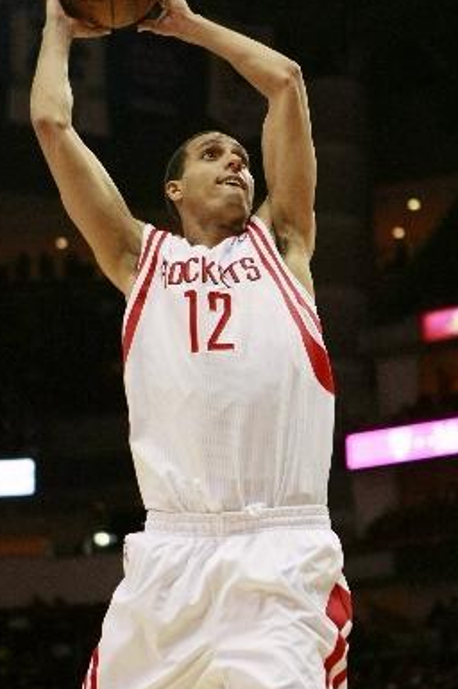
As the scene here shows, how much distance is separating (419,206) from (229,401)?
51745 millimetres

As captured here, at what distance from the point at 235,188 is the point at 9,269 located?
48.4 meters

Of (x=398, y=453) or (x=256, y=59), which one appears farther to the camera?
(x=398, y=453)

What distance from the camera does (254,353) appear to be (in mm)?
9582

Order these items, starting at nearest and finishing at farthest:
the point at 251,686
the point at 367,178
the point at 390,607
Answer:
the point at 251,686
the point at 390,607
the point at 367,178

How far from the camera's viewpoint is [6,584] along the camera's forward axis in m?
49.3

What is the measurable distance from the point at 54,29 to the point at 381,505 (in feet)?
141

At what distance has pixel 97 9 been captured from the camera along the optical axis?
1029 cm

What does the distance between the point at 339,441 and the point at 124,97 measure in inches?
419

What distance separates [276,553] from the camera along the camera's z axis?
9299mm

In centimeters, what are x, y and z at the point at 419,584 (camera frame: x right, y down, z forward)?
(261, 329, 4837)

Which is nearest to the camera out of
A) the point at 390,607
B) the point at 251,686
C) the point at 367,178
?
the point at 251,686

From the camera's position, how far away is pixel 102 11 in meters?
10.3

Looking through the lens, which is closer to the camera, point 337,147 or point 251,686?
point 251,686

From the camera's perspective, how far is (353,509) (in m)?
53.1

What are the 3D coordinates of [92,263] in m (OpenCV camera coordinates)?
(-2.20, -1.29, 56.78)

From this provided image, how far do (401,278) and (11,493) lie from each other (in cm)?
891

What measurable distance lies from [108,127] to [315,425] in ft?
112

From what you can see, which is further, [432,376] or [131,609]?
[432,376]

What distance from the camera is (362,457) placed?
51.7 meters

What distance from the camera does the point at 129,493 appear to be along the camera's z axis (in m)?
53.3

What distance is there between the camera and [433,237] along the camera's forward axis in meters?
57.8

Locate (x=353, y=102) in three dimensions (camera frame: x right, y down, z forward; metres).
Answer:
(2.01, -3.91, 57.20)
